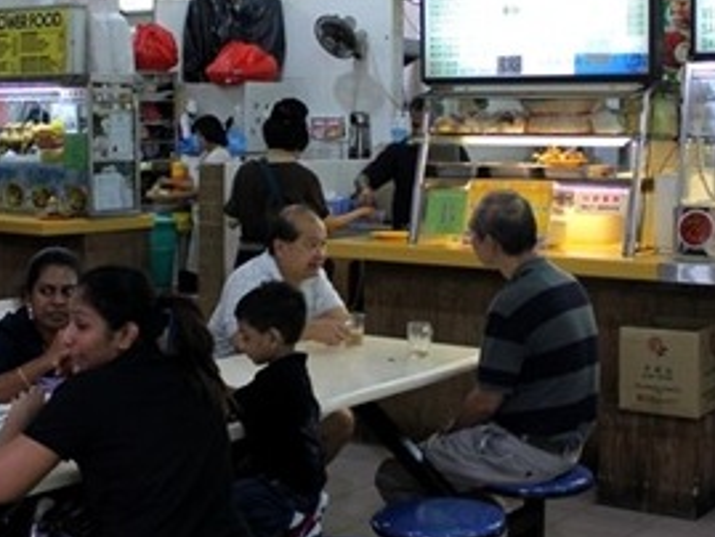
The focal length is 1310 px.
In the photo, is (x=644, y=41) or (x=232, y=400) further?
(x=644, y=41)

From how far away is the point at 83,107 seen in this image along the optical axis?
7.61 meters

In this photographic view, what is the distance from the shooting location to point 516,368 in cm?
417

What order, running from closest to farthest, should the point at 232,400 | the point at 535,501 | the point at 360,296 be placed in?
1. the point at 232,400
2. the point at 535,501
3. the point at 360,296

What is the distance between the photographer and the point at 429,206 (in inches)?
248

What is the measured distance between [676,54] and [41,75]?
386 centimetres

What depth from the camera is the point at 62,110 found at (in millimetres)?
7838

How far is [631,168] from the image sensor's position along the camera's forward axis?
19.3 ft

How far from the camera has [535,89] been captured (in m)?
6.06

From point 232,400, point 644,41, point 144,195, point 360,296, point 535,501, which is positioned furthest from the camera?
point 144,195

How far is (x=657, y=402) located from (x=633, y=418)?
16 cm

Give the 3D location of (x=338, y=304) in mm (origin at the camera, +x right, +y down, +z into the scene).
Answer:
(-69, 130, 4848)

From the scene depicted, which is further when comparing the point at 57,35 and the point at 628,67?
the point at 57,35

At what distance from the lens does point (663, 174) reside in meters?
5.86

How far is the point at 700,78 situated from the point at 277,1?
5.15 metres

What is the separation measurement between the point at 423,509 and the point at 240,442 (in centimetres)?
58

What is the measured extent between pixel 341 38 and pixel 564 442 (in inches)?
237

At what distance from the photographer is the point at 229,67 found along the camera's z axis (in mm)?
9758

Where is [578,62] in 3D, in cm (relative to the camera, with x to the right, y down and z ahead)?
(100, -94, 595)

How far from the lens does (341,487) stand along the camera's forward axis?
580cm

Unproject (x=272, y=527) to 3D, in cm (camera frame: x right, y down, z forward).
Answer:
(-22, 66, 340)

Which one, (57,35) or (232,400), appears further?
(57,35)

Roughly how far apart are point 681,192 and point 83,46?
12.3ft
